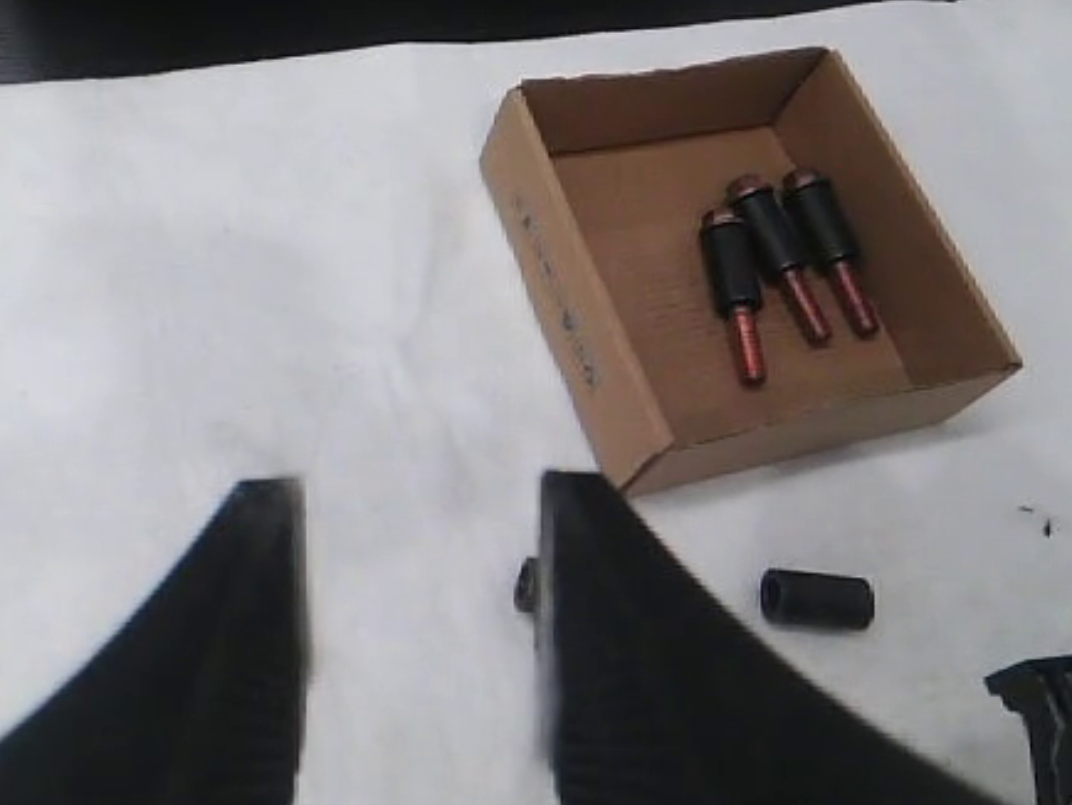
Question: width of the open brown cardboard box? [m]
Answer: 0.159 meters

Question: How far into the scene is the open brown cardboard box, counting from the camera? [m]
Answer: 0.450 meters

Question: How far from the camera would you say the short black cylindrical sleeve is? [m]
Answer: 0.414 meters

